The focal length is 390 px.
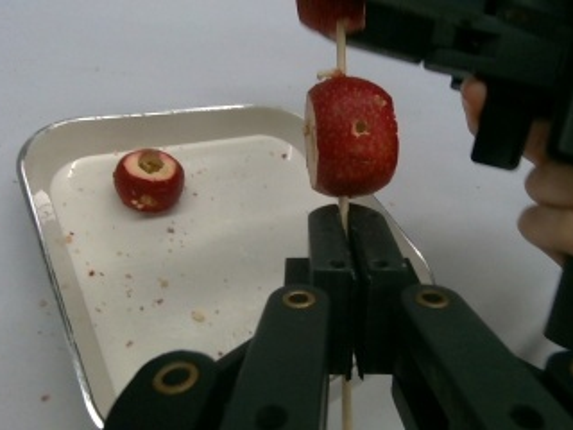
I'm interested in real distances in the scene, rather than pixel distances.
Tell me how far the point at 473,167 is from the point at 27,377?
1.008ft

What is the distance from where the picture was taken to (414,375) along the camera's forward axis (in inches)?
2.47

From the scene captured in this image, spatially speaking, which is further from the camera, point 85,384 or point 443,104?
point 443,104

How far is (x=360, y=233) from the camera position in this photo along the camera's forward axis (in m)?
0.081

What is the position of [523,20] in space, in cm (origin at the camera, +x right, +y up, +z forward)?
(6.1, 5.0, 9.6)

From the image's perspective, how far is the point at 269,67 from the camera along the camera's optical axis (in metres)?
0.303

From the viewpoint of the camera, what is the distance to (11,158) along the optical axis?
0.177 metres

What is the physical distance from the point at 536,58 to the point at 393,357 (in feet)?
0.409

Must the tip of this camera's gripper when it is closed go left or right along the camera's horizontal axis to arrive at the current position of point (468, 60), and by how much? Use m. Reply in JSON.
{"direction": "right", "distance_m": 0.051}

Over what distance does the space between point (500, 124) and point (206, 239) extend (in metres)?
0.130

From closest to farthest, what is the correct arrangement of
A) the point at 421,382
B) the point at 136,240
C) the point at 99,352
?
the point at 421,382 → the point at 99,352 → the point at 136,240

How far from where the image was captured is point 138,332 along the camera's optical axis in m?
0.142

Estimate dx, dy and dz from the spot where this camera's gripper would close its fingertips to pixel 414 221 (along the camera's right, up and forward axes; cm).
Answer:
(6.5, 0.4, 12.5)

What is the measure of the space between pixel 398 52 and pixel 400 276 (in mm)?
96

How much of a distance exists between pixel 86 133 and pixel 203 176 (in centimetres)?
5.6

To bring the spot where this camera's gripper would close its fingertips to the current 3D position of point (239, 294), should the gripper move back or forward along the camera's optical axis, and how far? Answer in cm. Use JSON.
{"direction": "forward", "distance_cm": 5.2}

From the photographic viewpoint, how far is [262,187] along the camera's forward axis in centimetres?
21.1

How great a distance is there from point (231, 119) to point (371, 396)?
0.520 feet

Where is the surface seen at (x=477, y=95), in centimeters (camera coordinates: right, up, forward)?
(7.2, 4.5, 14.3)

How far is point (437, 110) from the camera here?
35.3 cm

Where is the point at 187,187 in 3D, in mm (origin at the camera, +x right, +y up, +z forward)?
(-49, 14, 194)

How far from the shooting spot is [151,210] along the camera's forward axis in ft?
0.566

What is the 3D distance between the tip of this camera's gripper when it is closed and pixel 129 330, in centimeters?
8.4

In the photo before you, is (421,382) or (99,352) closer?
(421,382)

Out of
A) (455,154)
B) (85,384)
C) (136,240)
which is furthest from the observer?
(455,154)

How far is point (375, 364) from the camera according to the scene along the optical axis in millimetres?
70
